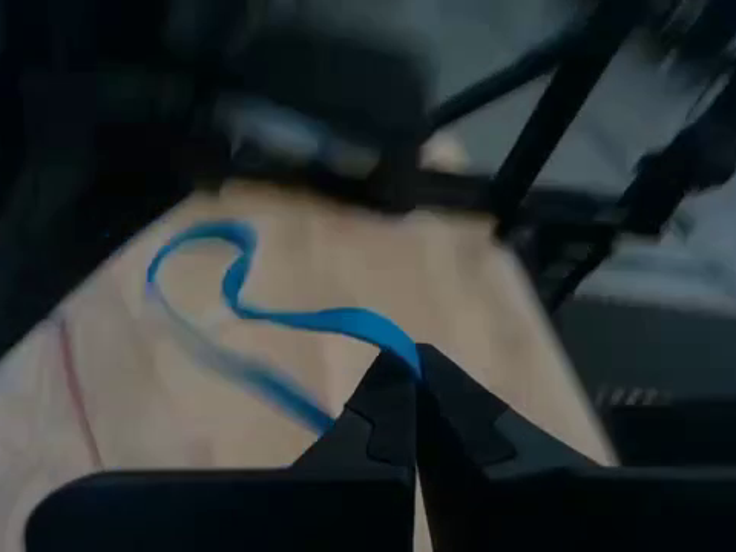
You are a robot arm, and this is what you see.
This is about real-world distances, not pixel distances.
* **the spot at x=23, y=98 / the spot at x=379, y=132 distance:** 3.7 inches.
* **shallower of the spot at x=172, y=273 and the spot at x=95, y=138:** The spot at x=95, y=138.
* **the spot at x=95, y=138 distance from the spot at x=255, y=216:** 15.2 inches.
